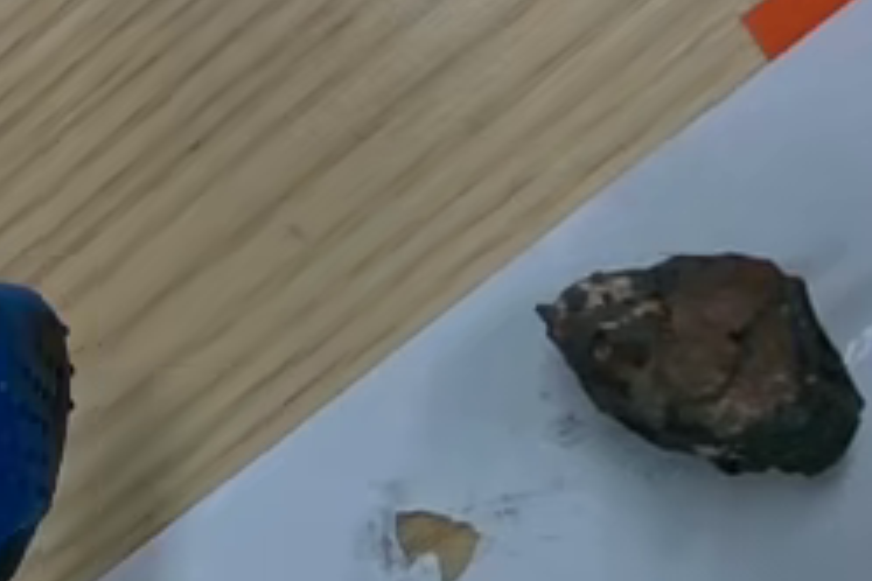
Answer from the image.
On a centred gripper, which side is a bumper pad against the rough brown-black mineral chunk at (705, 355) least needed, right or left? left
Is it false that the rough brown-black mineral chunk sits right of the photo's centre? no
